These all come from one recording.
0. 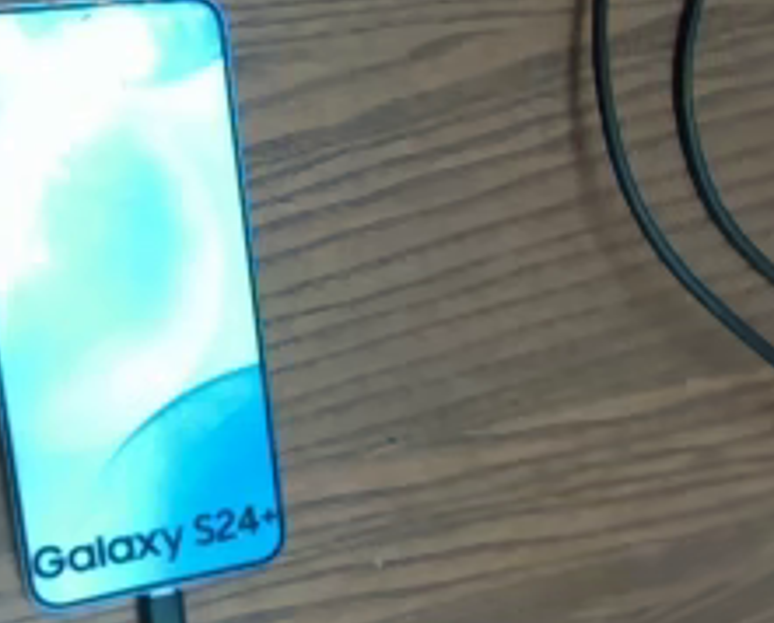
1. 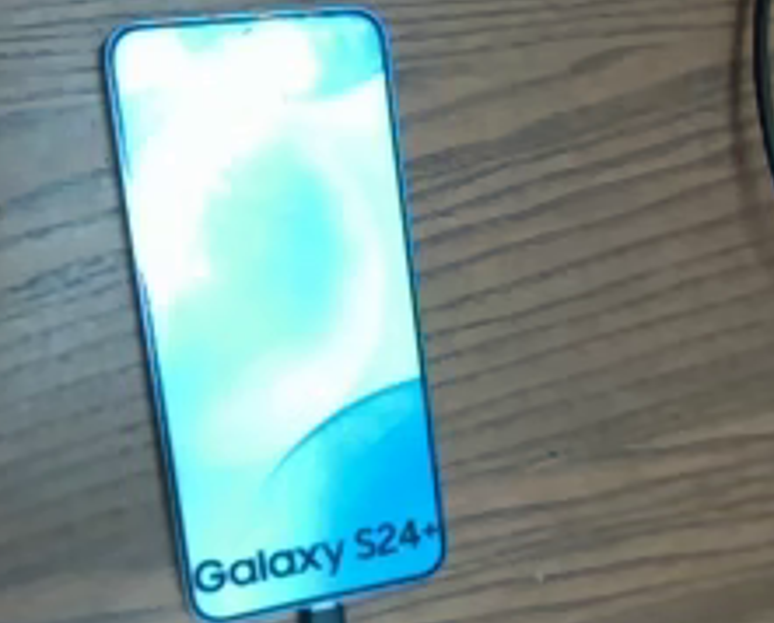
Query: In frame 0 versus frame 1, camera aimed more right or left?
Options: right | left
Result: right
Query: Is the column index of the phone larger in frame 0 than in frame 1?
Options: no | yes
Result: no
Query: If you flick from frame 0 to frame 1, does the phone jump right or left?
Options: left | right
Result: right
